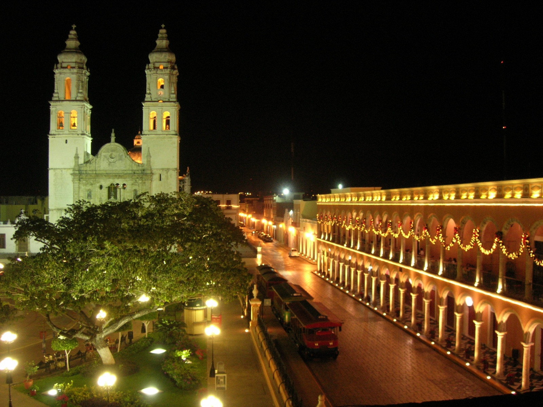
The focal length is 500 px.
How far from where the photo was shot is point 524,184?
1822 centimetres

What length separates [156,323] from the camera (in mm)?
26375

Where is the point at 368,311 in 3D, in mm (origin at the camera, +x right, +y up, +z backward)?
(6118, -6846, -31797)

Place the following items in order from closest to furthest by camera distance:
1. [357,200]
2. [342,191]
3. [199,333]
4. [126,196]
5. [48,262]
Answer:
[48,262]
[199,333]
[357,200]
[342,191]
[126,196]

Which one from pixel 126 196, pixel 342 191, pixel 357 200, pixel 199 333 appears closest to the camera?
pixel 199 333

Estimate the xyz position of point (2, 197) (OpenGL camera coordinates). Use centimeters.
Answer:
(-3987, 83, -7456)

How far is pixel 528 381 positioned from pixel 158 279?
545 inches

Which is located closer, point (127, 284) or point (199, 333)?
point (127, 284)

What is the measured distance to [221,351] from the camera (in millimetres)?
22984

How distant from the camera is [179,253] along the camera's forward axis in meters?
25.1

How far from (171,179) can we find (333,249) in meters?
20.0

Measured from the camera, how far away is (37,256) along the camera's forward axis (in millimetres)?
19016

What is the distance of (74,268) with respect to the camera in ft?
59.9

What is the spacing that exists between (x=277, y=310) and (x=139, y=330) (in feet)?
25.8

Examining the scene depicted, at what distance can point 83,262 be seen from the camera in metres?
18.7

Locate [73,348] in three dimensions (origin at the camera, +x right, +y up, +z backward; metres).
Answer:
(-7.90, -5.77, -20.08)

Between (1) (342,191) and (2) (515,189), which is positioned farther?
(1) (342,191)

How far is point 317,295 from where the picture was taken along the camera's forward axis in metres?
37.2

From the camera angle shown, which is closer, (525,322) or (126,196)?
(525,322)

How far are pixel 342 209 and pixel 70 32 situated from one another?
118ft

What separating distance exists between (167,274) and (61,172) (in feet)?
130

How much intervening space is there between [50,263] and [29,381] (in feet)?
15.0

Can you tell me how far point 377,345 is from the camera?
953 inches
